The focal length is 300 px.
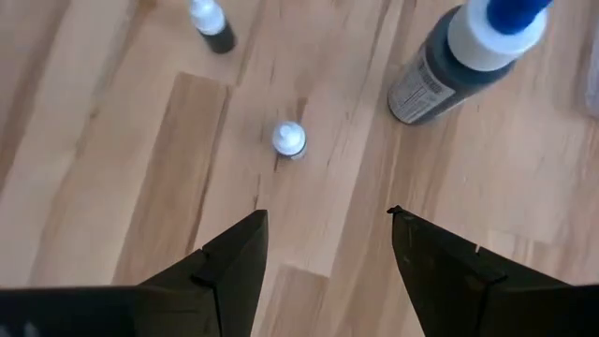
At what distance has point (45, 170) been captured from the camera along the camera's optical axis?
196mm

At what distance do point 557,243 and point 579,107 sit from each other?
0.289 feet

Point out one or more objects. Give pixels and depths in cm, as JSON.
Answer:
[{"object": "blue-capped bottle", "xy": [469, 56], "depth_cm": 11.1}, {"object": "tiny white-capped bottle", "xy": [290, 139], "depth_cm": 16.1}]

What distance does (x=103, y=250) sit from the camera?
0.628ft

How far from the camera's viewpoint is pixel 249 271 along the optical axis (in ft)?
0.266

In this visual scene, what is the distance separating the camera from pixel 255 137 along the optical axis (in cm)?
19.5

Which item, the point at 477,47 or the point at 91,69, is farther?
the point at 91,69

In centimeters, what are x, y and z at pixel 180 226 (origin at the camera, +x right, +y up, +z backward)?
(-7.8, -3.6, -19.1)

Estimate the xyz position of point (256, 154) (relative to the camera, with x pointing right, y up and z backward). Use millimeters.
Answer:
(-30, 9, -194)

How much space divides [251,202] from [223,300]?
130mm

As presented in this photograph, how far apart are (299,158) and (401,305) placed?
0.110 metres

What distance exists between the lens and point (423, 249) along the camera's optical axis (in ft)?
0.270

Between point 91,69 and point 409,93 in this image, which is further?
point 91,69

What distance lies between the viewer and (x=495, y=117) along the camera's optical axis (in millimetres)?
193

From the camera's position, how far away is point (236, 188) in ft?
0.632

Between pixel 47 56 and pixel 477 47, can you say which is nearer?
pixel 477 47

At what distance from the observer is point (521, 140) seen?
0.628 feet

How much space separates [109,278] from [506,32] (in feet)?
0.789
